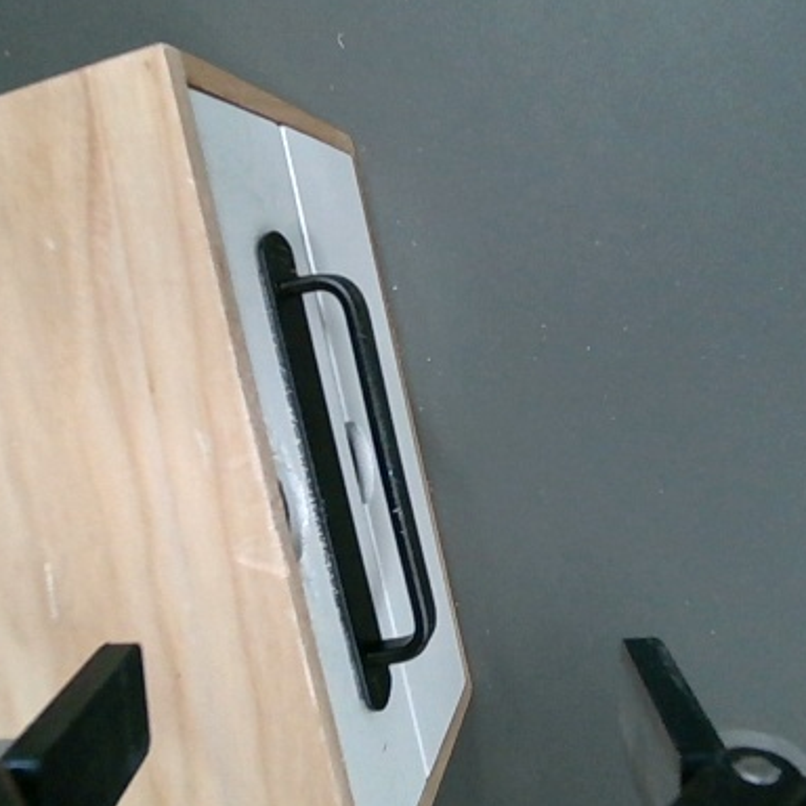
real length of the handle seen at [288, 288] in cm? Digits only.
=> 16.6
How wide is the handle seen at [288, 288], for grasping purposes in cm? Digits only.
=> 3.7
I'd like the distance from the camera to the handle seen at [288, 288]. [cm] Digits only.
=> 32.6
